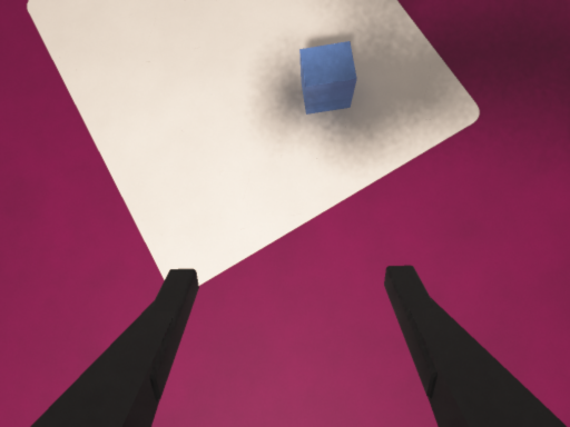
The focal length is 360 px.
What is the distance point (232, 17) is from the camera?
1.038ft

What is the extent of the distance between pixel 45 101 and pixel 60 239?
0.125 m

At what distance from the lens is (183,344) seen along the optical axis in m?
0.272

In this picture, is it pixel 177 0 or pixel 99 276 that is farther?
pixel 177 0

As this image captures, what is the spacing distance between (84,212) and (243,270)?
14.2cm

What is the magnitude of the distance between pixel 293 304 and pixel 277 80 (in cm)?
18.5

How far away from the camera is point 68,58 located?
0.321m

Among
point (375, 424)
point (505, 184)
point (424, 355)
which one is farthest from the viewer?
point (505, 184)

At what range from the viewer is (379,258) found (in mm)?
273

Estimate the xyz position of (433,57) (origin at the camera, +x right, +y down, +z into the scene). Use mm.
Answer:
(123, -130, 297)

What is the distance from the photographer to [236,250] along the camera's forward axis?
11.05 inches

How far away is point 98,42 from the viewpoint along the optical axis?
32.1 centimetres

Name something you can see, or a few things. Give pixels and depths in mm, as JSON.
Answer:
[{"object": "block", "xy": [327, 77], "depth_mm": 252}]

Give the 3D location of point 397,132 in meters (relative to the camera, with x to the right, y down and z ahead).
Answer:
(0.091, -0.065, 0.288)

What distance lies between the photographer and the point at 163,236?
0.287m

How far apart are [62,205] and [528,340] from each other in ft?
1.228

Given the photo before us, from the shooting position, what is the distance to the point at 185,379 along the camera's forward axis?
267 mm

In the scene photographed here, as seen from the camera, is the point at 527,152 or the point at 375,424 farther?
the point at 527,152
